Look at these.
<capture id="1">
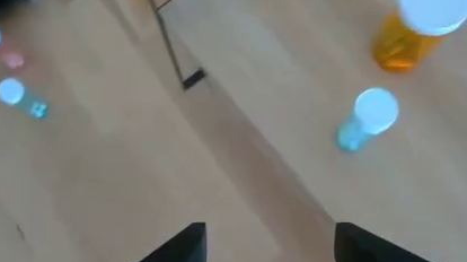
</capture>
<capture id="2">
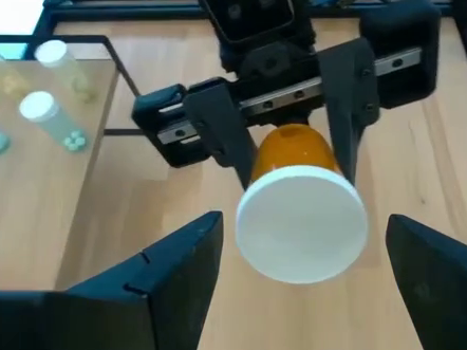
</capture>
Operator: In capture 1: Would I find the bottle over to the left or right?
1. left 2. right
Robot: 2. right
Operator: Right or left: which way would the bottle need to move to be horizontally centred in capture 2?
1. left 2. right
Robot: 2. right
